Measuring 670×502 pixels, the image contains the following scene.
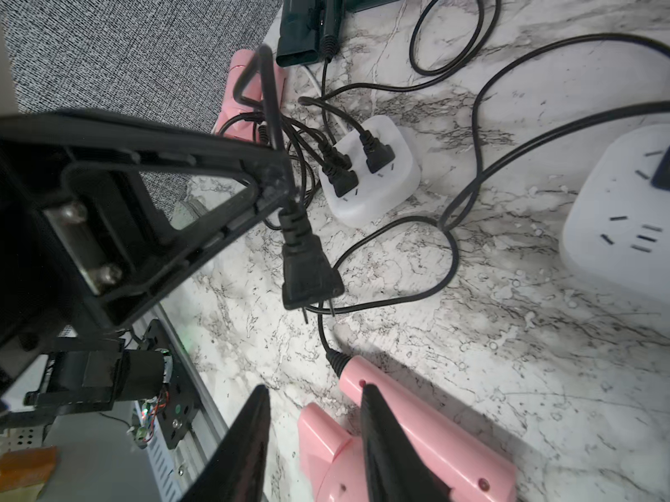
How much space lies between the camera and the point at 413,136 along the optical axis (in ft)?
1.03

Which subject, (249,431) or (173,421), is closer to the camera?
(249,431)

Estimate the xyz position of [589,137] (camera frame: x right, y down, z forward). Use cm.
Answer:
(19.5, -8.2, 22.9)

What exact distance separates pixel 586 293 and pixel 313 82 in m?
0.41

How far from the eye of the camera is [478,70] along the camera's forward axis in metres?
0.29

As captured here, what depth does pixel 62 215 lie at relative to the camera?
69 mm

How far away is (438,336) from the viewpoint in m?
0.24

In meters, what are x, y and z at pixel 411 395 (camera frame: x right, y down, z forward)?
(0.056, 0.101, 0.219)

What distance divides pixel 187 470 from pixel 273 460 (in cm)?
14.6

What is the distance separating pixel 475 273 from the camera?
0.24 meters

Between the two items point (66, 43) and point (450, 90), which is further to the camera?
point (66, 43)

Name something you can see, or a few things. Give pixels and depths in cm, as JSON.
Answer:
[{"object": "pink blow dryer", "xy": [432, 437], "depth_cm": 19.6}]

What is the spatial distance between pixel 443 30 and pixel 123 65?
55.8cm

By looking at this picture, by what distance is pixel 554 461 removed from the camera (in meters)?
0.19

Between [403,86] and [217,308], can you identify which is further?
[217,308]

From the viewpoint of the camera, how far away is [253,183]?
0.304ft

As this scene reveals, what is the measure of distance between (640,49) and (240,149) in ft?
1.05

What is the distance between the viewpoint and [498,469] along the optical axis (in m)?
0.18
